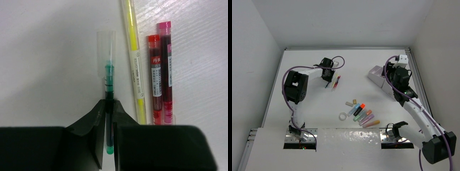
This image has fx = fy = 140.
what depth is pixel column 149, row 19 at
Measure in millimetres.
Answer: ~118 mm
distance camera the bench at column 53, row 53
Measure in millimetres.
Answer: ~130 mm
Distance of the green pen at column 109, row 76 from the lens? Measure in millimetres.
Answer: ~134 mm
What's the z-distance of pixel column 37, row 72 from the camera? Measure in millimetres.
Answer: ~138 mm
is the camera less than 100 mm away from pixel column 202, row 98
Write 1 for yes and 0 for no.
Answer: 0
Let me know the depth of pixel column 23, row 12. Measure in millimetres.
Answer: ~117 mm
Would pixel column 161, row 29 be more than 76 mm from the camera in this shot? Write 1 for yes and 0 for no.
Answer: 1
